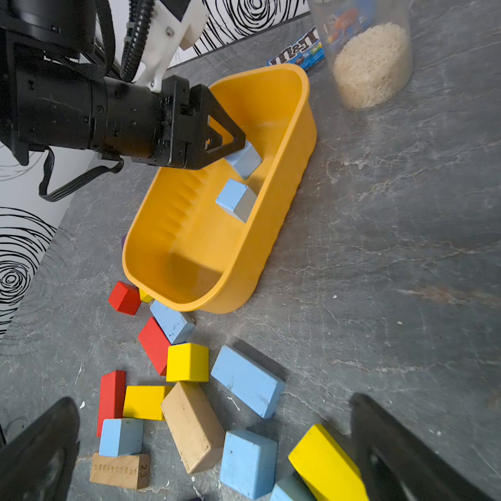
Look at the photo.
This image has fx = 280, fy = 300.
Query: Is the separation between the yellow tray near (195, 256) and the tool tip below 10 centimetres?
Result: no
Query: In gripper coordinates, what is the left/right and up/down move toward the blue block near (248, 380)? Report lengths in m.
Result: right by 0.028 metres, then down by 0.107 metres
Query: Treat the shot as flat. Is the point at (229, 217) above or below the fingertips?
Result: above
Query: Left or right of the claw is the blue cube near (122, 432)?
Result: left
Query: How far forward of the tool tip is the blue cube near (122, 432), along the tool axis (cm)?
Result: 10.9 centimetres
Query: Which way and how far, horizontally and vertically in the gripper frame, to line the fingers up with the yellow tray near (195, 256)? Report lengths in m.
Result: left by 0.024 metres, then down by 0.071 metres
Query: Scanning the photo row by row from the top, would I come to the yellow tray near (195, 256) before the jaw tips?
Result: yes
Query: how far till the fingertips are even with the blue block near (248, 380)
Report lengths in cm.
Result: 10.0 centimetres
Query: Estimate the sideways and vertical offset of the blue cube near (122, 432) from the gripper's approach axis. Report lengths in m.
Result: left by 0.090 metres, then down by 0.187 metres
